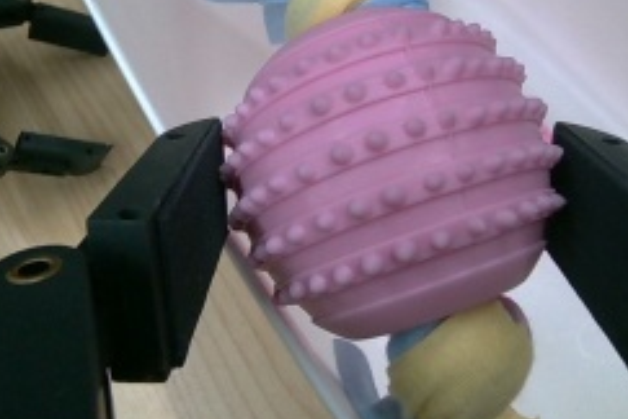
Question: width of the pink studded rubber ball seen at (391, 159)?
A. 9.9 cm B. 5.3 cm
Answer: B

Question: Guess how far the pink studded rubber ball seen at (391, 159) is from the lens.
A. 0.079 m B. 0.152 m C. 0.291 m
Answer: A

